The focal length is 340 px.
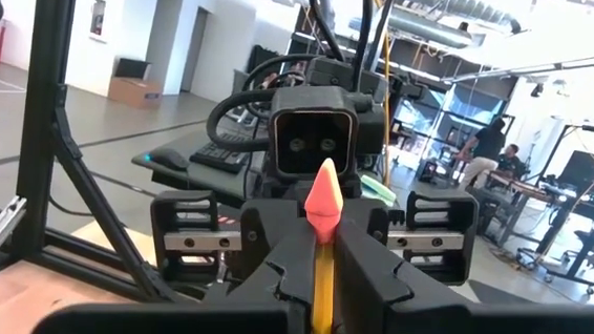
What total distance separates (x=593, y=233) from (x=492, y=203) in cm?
104.9

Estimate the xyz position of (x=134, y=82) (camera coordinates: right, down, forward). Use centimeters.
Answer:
(-239.1, -124.3, 500.6)

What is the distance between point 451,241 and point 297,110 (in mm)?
116

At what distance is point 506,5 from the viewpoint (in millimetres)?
3941

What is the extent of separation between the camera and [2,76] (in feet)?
14.361

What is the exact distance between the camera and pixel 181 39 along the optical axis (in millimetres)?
5644

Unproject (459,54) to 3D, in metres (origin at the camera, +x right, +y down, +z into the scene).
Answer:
(2.406, -1.671, 5.080)

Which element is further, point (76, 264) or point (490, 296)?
point (490, 296)

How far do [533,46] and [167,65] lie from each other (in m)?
5.306

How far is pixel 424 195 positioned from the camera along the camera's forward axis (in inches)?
7.86

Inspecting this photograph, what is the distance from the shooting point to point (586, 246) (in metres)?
3.723

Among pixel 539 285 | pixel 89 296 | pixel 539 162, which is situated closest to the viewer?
pixel 89 296

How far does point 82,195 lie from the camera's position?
1.665ft

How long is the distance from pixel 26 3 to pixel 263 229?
578.0 centimetres

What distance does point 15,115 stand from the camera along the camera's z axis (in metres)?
3.470

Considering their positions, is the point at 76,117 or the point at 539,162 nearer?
the point at 76,117

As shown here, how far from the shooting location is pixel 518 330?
3.6 cm

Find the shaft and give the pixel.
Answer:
[322, 290]
